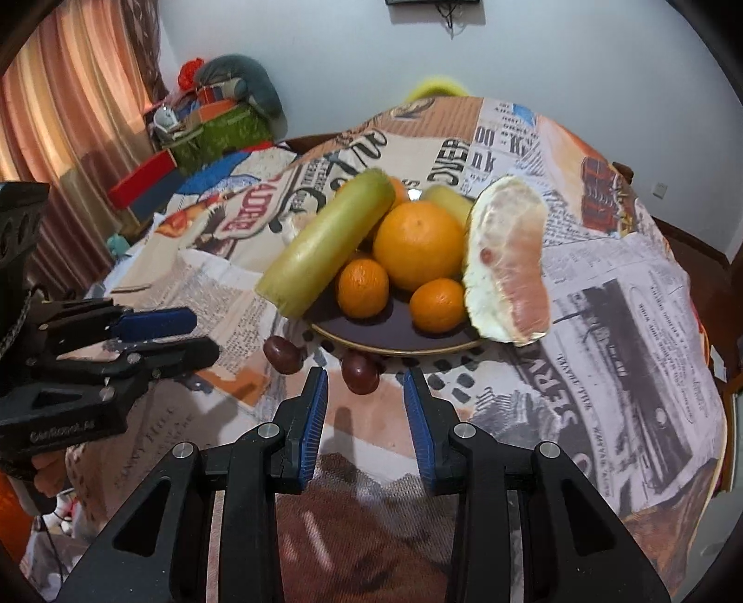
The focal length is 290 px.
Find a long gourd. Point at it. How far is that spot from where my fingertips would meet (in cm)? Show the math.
Where the fingertips would meet: at (365, 387), depth: about 12.9 cm
Long gourd: at (325, 244), depth: about 15.7 cm
Ahead = object depth - fingertip depth = 15.7 - 12.9 = 2.8 cm
Right of the fingertips: about -2.2 cm
Down from the fingertips: about -7.2 cm
Distance = sqrt(ahead^2 + right^2 + down^2) = sqrt(2.8^2 + (-2.2)^2 + (-7.2)^2) = 8.0 cm
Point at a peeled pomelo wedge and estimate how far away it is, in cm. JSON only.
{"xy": [509, 265], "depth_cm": 14.0}
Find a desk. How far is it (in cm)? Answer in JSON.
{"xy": [604, 325], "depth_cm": 15.1}
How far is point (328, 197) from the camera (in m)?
0.315
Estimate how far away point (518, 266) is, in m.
0.139
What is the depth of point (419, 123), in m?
0.410
